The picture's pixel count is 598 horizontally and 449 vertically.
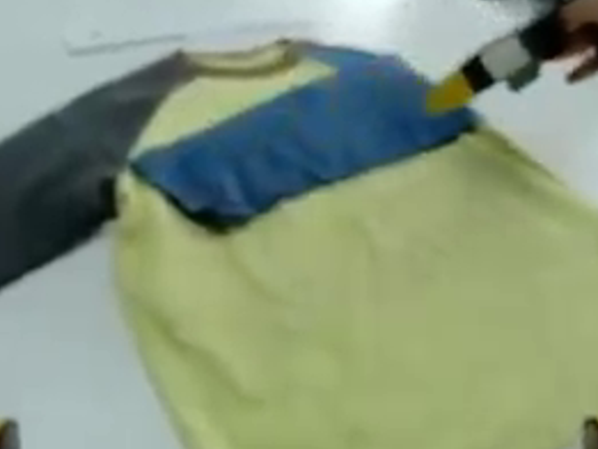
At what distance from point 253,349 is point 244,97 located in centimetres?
23.3

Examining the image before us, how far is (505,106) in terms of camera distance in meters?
0.473

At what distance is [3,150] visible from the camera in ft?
1.001

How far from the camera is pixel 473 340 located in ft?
0.818

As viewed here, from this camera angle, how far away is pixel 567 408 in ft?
0.729

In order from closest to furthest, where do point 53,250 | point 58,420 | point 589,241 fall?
point 58,420 < point 53,250 < point 589,241

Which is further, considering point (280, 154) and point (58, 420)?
point (280, 154)

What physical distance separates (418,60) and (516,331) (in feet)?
1.178

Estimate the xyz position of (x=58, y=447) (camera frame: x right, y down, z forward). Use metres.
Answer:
(-0.103, 0.096, 0.174)

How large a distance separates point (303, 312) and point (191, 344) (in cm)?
6.0

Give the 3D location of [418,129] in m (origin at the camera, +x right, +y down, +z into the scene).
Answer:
(0.099, -0.079, 0.391)

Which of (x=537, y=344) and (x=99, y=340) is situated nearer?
(x=99, y=340)

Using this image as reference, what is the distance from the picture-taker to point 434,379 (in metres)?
0.229

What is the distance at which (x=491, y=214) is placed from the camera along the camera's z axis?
332 mm

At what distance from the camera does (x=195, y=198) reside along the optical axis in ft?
0.954

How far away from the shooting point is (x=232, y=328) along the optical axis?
23.5cm

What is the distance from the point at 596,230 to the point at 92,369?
14.60 inches

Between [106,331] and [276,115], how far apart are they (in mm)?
217

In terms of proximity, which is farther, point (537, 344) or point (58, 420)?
point (537, 344)

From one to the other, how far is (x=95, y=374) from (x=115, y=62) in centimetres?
31.8

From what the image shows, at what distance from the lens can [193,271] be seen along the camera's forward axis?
0.842 ft

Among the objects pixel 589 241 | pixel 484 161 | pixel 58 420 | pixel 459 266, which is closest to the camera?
pixel 58 420

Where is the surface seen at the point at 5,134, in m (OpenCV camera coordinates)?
(-0.225, -0.069, 0.320)
